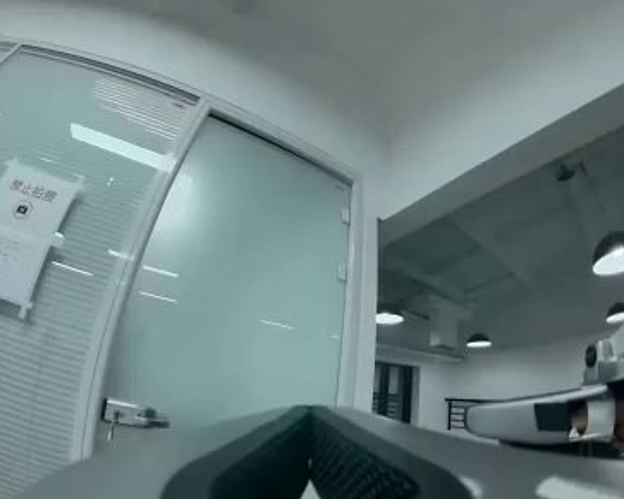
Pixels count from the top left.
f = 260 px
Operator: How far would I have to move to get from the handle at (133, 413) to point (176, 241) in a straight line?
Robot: About 55.8 centimetres
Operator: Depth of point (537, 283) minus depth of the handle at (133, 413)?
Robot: About 311.8 centimetres
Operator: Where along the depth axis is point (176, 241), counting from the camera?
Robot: About 82.7 centimetres
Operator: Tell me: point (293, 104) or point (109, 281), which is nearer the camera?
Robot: Point (109, 281)
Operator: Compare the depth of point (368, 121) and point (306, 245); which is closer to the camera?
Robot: Point (306, 245)
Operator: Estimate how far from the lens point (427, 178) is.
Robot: About 117.7 centimetres
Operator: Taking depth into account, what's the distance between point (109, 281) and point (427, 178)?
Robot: About 133.0 centimetres
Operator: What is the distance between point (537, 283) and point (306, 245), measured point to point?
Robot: About 475.5 centimetres
